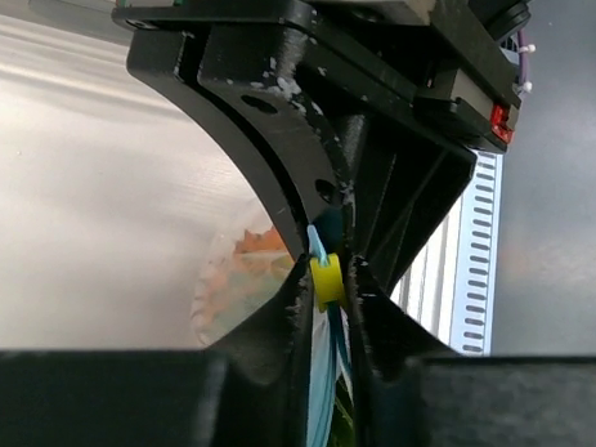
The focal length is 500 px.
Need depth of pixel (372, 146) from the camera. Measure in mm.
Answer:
137 millimeters
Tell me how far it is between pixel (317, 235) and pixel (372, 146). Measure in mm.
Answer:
30 millimeters
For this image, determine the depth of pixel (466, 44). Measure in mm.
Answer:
120 millimeters
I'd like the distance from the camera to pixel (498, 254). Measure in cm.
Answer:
44.5 centimeters
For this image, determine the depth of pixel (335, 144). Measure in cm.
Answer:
12.1 centimeters
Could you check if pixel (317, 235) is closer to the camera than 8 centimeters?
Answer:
nope
